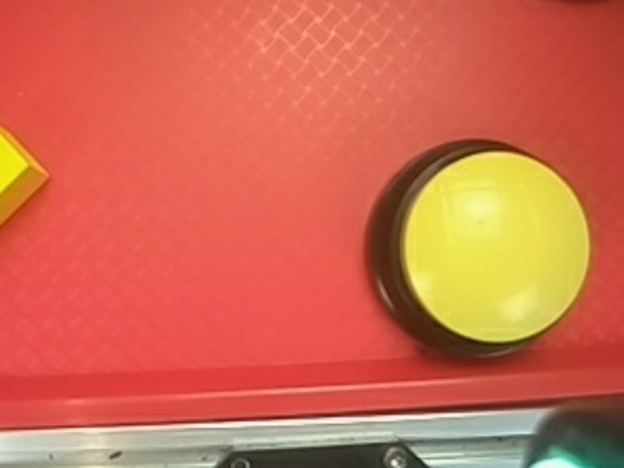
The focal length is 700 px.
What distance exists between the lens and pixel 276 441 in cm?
28.0

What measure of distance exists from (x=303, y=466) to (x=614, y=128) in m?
0.195

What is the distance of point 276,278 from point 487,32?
140 mm

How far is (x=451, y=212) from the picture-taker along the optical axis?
10.44 inches

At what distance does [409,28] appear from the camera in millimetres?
307

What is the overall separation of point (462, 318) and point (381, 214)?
5.3 cm

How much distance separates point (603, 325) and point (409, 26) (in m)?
0.152

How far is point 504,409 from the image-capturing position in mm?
292

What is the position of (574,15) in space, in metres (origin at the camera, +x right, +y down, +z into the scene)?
(0.115, -0.095, 0.313)

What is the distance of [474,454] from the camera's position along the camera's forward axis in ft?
0.949

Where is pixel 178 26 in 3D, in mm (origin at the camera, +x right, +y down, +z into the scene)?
(-57, -90, 301)

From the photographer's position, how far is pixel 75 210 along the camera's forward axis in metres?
0.290

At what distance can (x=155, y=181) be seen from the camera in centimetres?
29.4

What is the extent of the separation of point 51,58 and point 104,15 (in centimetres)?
2.9

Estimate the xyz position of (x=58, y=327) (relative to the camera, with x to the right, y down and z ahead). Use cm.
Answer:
(-10.6, 3.9, 28.5)

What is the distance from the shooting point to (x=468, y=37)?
309 millimetres

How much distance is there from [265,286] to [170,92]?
0.092 meters

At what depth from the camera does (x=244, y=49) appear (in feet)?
0.990
